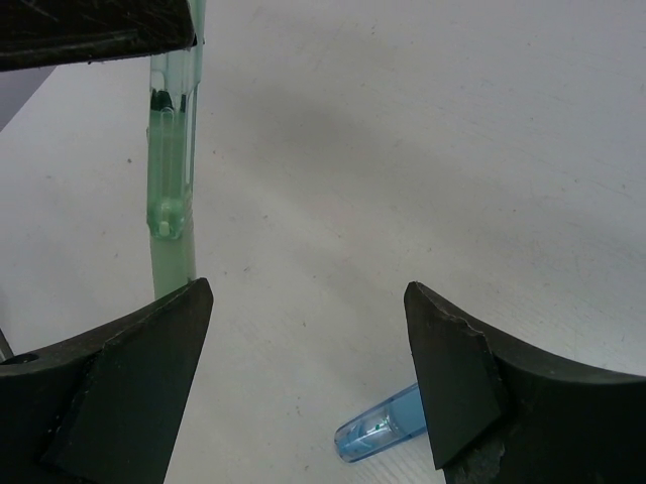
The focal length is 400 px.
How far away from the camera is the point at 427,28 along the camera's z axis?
1.075 feet

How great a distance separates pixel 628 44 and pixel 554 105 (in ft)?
0.20

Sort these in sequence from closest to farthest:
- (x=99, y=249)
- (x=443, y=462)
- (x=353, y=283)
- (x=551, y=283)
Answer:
1. (x=443, y=462)
2. (x=551, y=283)
3. (x=353, y=283)
4. (x=99, y=249)

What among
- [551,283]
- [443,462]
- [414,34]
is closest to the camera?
[443,462]

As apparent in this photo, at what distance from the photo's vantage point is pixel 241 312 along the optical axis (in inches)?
11.69

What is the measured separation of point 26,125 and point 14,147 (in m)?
0.03

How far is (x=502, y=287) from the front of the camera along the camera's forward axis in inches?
9.44

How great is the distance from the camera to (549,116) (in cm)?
26.6

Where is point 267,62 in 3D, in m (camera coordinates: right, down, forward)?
(-0.054, -0.181, 0.382)

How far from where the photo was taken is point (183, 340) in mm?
122

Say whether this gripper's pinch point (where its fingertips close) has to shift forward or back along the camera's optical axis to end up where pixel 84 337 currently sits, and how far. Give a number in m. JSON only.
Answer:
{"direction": "back", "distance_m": 0.058}

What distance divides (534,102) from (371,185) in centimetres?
12.6

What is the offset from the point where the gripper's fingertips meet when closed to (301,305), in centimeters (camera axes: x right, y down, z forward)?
(-0.9, 2.4, 13.3)

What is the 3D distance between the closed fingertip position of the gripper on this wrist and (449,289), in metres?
0.13

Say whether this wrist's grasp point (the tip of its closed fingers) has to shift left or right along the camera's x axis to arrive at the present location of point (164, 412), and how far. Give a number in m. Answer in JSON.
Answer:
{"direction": "left", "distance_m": 0.037}

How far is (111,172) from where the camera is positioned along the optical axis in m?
0.41

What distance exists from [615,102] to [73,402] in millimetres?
322

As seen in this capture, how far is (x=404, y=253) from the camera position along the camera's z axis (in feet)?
0.88

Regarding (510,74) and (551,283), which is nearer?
(551,283)

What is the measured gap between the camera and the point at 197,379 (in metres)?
0.29

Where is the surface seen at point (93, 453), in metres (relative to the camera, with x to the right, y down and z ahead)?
(-0.044, 0.040, 0.075)

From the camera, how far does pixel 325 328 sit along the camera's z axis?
270 mm

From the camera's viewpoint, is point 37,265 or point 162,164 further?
point 37,265

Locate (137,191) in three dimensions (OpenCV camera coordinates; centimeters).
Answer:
(-18.1, -5.6, 38.4)

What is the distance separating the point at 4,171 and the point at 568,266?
0.60 meters

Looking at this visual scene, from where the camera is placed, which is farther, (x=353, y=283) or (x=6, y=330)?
(x=6, y=330)

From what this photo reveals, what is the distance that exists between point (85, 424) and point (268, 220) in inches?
9.88
